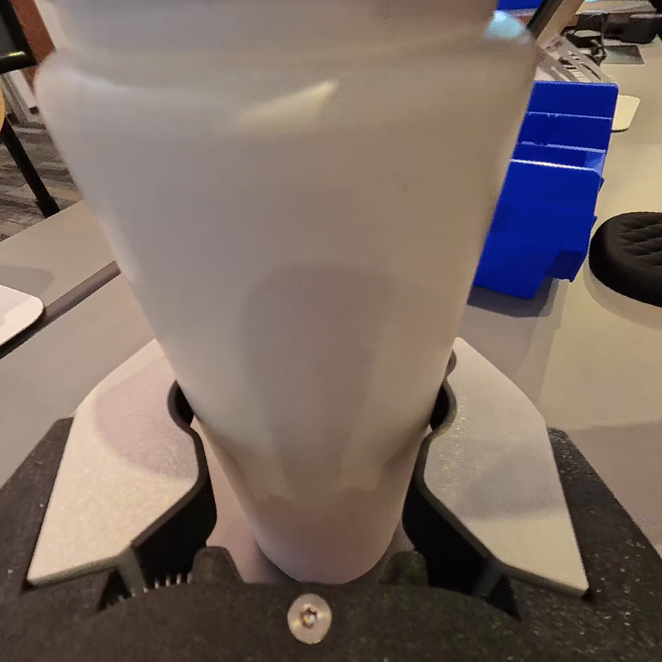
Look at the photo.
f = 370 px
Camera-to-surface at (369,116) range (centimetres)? 4.2 centimeters
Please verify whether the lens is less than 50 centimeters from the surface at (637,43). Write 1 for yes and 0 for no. 0
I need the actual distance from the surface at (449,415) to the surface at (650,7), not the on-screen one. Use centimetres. 193.9 centimeters
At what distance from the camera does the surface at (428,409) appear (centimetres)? 9.3 centimeters
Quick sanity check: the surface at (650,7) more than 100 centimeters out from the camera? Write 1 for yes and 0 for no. 1
